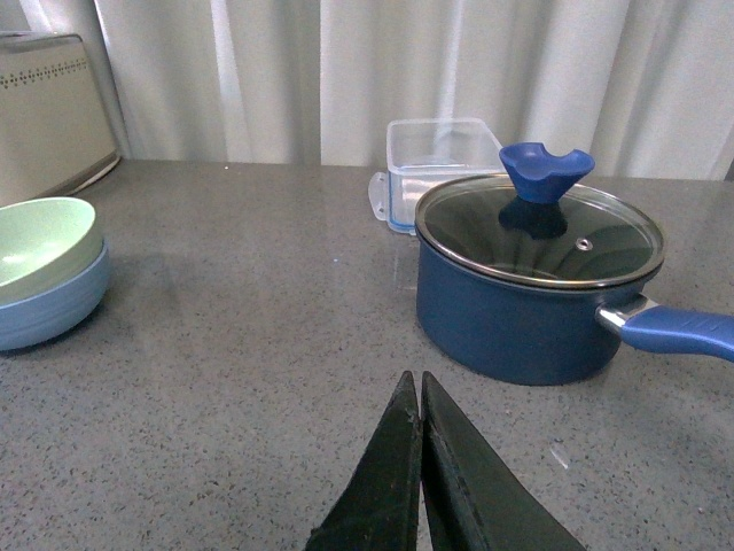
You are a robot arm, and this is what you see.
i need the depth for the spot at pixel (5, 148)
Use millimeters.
Approximately 498 millimeters
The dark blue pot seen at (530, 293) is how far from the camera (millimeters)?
Approximately 263 millimeters
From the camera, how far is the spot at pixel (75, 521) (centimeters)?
Approximately 23.4 centimeters
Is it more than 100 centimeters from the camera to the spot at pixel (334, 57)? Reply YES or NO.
NO
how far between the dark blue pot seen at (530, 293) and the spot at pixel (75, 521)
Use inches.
Approximately 10.8 inches
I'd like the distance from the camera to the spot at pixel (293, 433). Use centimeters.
Approximately 27.9 centimeters
